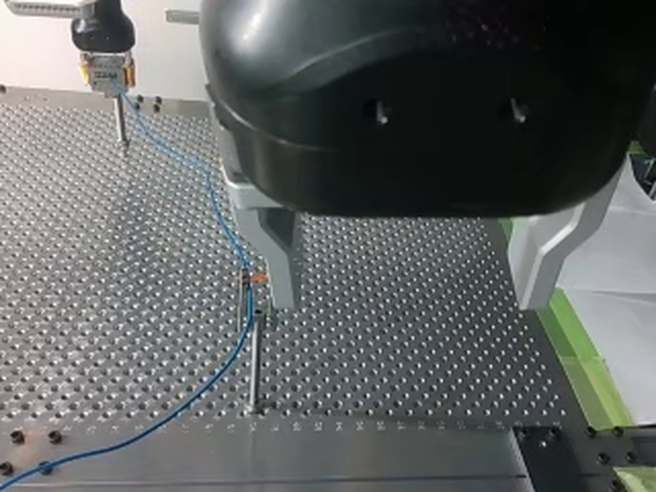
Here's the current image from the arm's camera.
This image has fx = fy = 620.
<question>Tell me the distance from the camera to the post at [255, 343].</question>
<answer>Approx. 61.3cm.</answer>
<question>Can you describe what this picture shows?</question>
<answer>A black gripper with two pale grey fingers hangs over a metal table full of holes, where a blue cable runs past metal posts and another device is partly visible at the top left.</answer>
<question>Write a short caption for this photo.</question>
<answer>A robot gripper's view of a workbench with a routed cable.</answer>
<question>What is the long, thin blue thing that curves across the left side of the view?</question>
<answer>It is a blue cable.</answer>
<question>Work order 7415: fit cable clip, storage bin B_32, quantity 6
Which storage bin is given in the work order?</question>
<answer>Bin B_32</answer>
<question>Is the surface at [111, 220] or the surface at [322, 335] the nearer one?</question>
<answer>The surface at [322, 335].</answer>
